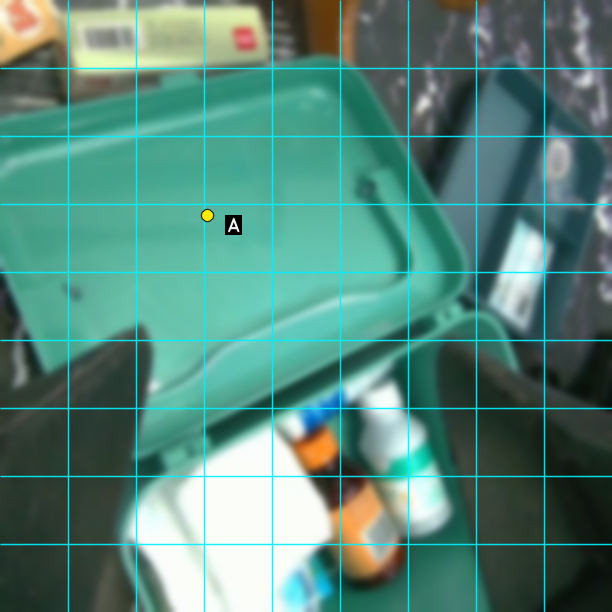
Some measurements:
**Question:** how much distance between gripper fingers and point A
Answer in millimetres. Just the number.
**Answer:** 148

